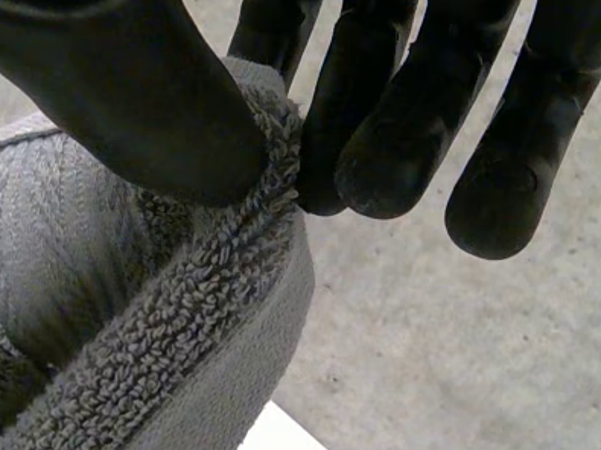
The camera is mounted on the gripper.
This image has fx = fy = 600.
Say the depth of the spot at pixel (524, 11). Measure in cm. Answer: Maybe 67.3 cm.
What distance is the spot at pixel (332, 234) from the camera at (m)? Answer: That's 0.754 m.
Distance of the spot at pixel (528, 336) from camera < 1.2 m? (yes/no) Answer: Yes
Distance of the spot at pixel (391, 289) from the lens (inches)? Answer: Roughly 28.5 in from the viewpoint.
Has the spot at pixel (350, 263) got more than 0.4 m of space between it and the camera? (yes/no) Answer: Yes
